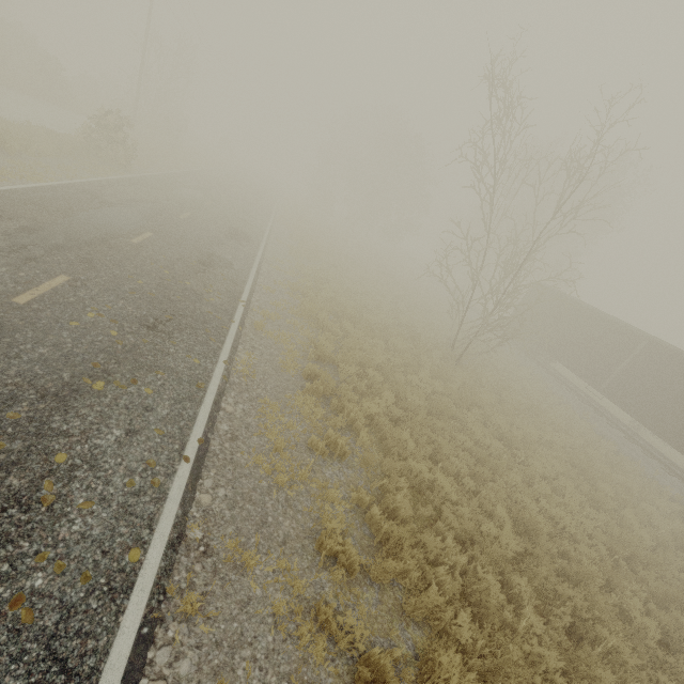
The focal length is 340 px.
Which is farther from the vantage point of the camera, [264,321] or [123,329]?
[264,321]

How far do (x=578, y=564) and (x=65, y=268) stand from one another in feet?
42.1

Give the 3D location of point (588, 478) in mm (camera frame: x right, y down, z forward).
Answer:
(8464, 4682, 11750)

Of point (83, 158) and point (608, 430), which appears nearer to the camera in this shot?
point (83, 158)

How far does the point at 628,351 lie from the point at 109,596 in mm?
23396

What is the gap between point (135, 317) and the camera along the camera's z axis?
735 centimetres

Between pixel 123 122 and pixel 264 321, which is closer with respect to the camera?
pixel 264 321

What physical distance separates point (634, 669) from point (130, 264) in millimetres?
13611

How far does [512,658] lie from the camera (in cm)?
459

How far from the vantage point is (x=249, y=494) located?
5.32 m

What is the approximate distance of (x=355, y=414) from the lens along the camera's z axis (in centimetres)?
833

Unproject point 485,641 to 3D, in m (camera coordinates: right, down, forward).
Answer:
(2.06, 4.29, 4.89)

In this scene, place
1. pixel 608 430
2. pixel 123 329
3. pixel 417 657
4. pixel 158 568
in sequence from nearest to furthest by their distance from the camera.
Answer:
1. pixel 158 568
2. pixel 417 657
3. pixel 123 329
4. pixel 608 430

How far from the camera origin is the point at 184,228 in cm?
1402

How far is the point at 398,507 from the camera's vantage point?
6.29 metres

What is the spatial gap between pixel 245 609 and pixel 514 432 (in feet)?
35.3

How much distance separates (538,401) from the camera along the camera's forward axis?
17453 mm

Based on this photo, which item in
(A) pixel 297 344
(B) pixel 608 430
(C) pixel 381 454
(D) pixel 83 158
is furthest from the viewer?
(B) pixel 608 430

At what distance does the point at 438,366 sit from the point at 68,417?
13570mm

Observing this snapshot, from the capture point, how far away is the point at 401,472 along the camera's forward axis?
7.60m

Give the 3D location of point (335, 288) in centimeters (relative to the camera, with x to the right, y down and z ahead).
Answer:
(-36, -277, 1756)

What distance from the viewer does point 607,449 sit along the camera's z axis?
1568cm

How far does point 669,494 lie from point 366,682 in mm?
16903
